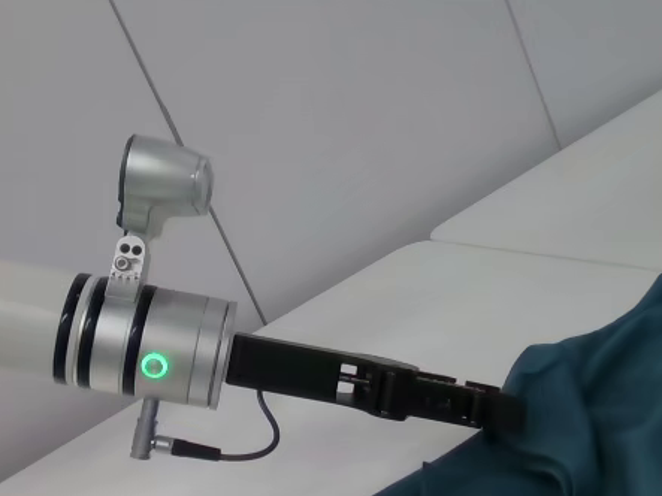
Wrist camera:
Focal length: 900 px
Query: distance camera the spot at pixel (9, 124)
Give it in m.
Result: 0.786 metres.
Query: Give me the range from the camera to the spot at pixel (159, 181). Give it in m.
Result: 0.447 metres.
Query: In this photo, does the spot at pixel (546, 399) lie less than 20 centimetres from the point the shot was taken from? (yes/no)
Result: No.
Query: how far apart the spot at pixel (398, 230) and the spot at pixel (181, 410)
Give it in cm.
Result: 31.3 centimetres.
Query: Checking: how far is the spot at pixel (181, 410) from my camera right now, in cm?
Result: 75.1 centimetres.
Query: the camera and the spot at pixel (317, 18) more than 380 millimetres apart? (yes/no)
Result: Yes.
